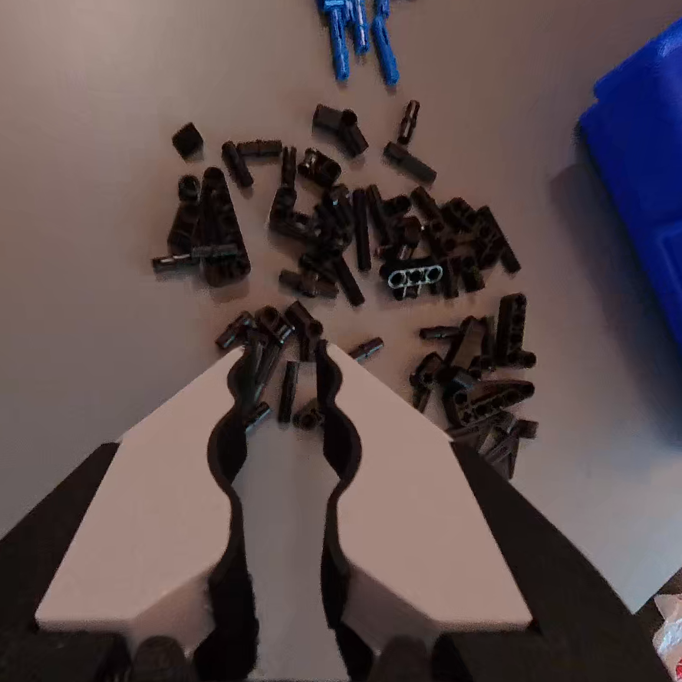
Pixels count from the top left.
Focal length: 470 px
(1) Where along the depth axis is the spot at pixel <137, 228>, counting from the camera?
Solution: ~165 mm
(2) I'd like to know the distance between the spot at pixel <207, 343> and the spot at pixel <263, 116>.
Solution: ~88 mm
(3) What's the distance from my viewpoint to the spot at pixel <277, 276>?
Solution: ~183 mm
(4) Could you estimate how far the spot at pixel <326, 361> is from the camera?
Solution: ~124 mm
